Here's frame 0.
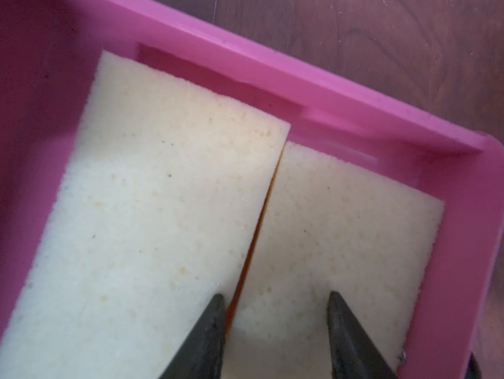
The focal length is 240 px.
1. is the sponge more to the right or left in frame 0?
Right.
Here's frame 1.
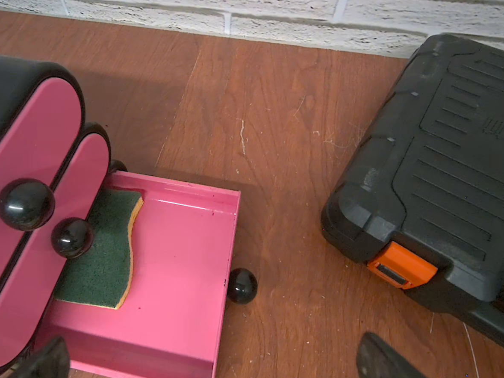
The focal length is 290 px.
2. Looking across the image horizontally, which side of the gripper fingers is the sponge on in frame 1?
Left.
